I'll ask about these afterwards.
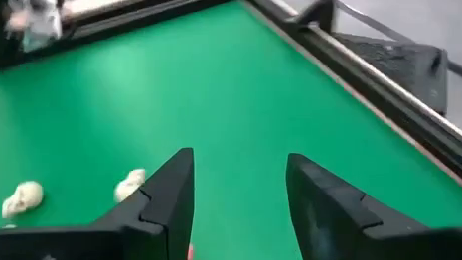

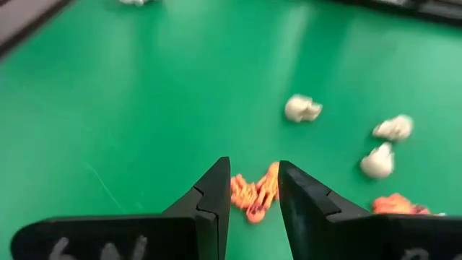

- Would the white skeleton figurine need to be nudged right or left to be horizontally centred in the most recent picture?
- Left.
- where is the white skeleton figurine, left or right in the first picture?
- Left.
